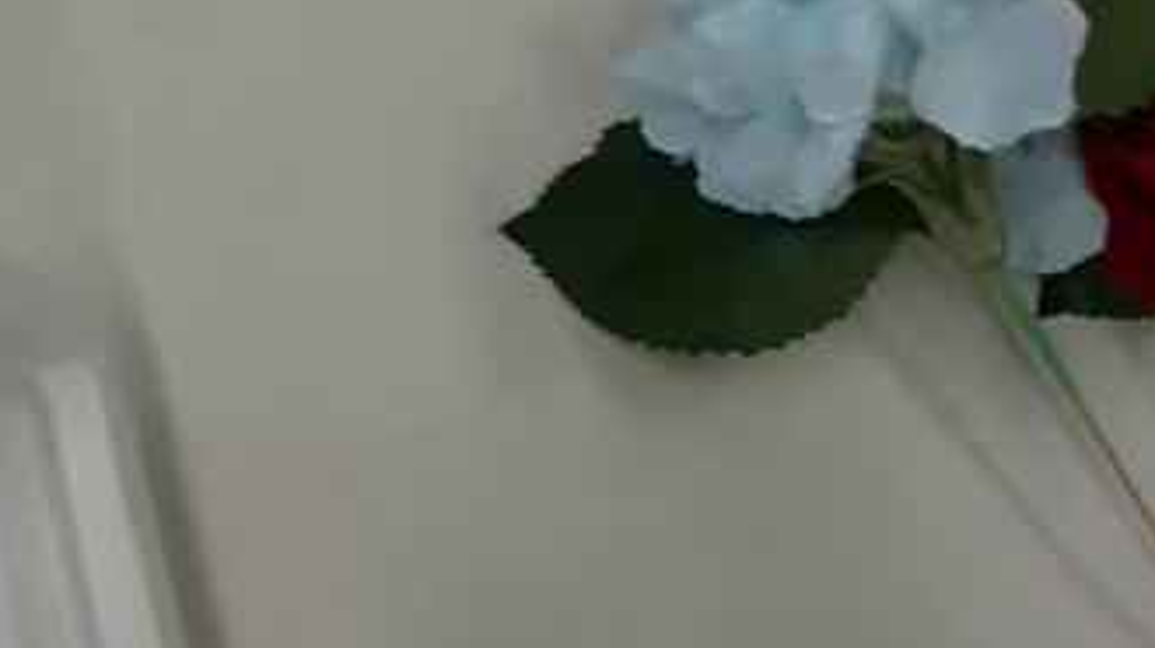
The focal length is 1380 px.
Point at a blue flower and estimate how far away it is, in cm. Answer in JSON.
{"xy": [789, 26], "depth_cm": 31.7}
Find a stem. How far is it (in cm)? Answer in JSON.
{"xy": [999, 281], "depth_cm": 40.7}
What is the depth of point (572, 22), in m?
0.402
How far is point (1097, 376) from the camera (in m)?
0.413
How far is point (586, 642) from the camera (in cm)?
36.4
